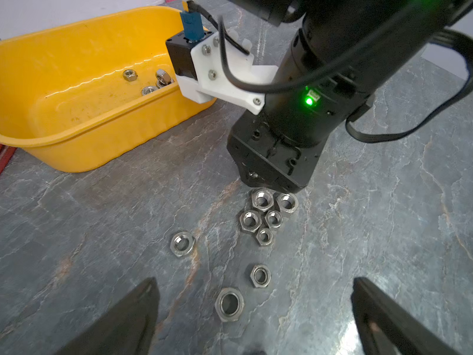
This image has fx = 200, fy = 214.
In the eye-in-hand camera, the up/down gap between the gripper's aim and the nut at (229,303) is 90 millimetres down.
The left/right displacement of the nut at (229,303) relative to the tool tip is 21 millimetres left.
In the pointing direction, the distance still to close between the jaws and the nut at (229,303) is 49 millimetres.
